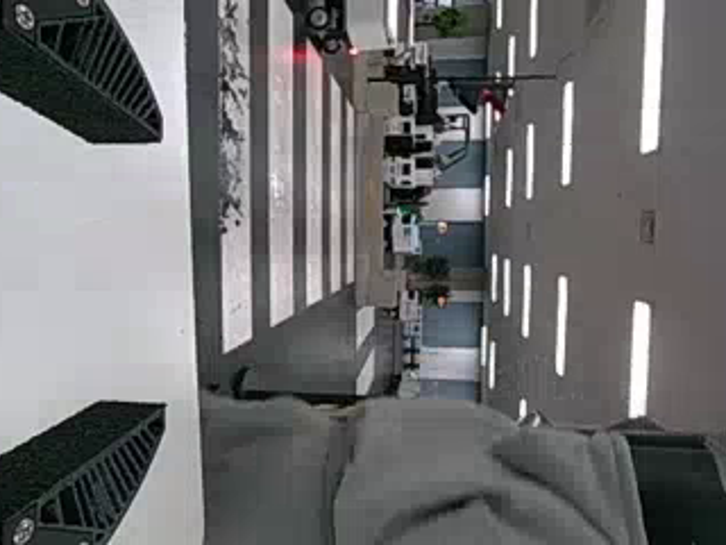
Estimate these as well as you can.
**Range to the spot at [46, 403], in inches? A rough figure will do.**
Its depth is about 16 in.

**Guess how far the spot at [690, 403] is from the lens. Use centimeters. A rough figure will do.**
About 319 cm from the camera.

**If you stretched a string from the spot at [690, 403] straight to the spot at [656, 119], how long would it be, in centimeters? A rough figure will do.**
Around 206 cm.

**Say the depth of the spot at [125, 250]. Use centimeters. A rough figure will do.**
I'd say 50 cm.

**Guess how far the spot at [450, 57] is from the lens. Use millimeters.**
Somewhere near 12447 mm.

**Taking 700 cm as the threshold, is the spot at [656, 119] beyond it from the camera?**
Nope

